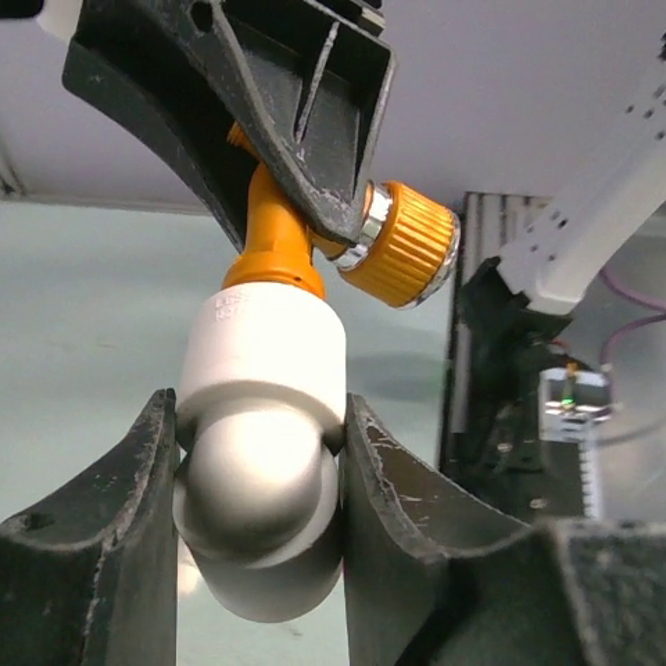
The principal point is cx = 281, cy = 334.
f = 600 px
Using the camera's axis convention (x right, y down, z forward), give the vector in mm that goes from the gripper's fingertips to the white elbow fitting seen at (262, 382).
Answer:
(-1, -8, -33)
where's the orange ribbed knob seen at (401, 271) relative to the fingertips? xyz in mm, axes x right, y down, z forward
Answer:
(42, -39, 47)
